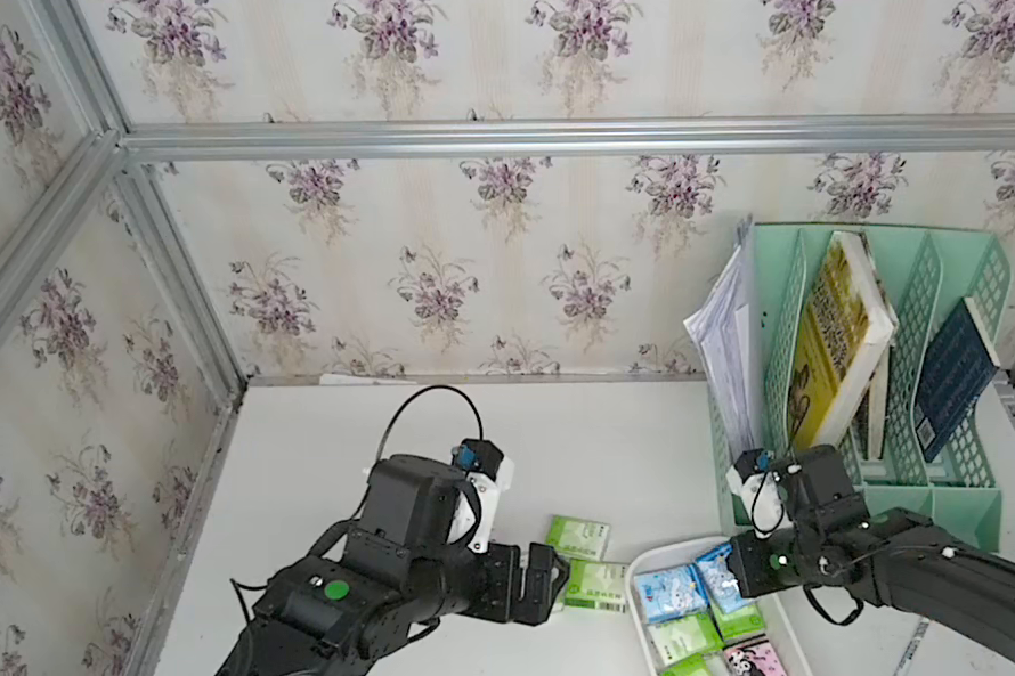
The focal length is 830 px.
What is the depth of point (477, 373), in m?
1.259
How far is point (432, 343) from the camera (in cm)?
122.5
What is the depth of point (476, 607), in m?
0.688
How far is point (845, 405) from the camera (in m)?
0.993
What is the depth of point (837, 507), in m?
0.745
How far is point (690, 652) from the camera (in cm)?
92.3
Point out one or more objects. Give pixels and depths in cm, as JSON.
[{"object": "pink tissue pack", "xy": [757, 672], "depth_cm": 90.5}, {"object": "green tissue pack", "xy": [684, 636], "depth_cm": 93.2}, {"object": "green tissue pack top", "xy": [570, 538], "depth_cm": 102.5}, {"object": "green tissue pack", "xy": [747, 620], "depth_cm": 94.3}, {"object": "white plastic storage box", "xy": [729, 665], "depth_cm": 92.0}, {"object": "dark blue notebook", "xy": [960, 366], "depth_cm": 106.1}]
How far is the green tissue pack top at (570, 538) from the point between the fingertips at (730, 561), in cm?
20.1
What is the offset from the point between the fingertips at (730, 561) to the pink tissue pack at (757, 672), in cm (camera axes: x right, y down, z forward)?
2.3, 11.5, -4.2
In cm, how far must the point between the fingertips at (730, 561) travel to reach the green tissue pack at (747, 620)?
6.9
